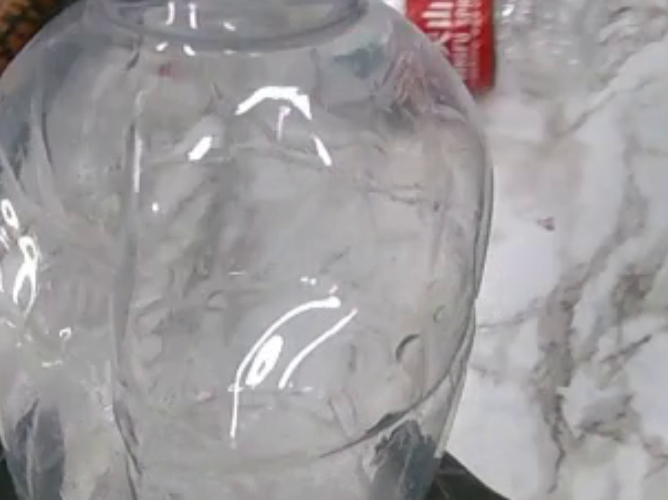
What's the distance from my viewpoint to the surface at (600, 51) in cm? 46.6
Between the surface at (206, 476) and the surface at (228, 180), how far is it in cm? 2.8
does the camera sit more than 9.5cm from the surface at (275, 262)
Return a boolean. false
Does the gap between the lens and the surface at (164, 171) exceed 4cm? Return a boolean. true
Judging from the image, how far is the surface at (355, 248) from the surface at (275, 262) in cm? 0.8
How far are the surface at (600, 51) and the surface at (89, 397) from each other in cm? 43.4
